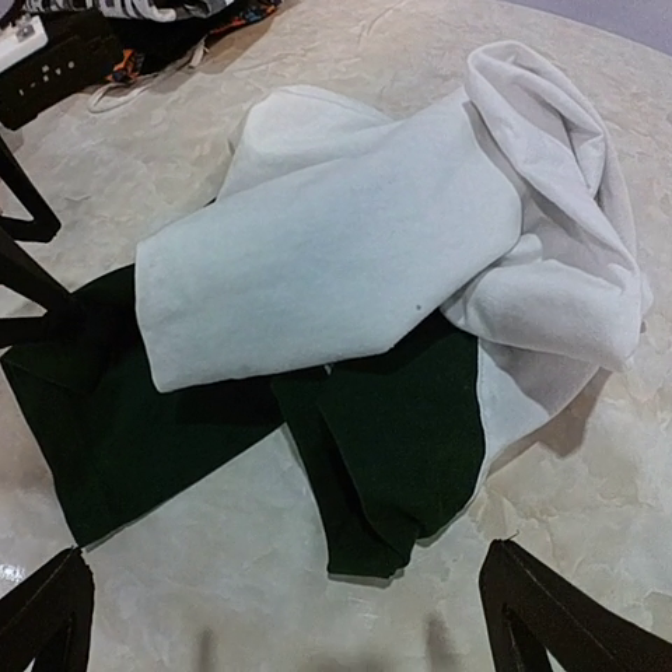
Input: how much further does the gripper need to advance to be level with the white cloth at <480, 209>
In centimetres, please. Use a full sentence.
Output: In the pointing direction, the distance still to close between the jaws and the white cloth at <480, 209> is 12.0 cm.
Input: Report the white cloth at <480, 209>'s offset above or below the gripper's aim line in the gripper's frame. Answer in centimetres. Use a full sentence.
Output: The up/down move of the end effector in its own frame that lines it up with the white cloth at <480, 209> is 5.8 cm up.
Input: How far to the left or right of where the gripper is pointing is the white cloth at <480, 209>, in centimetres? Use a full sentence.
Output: To be in line with the white cloth at <480, 209>, the fingertips should slide 8.0 cm to the right.
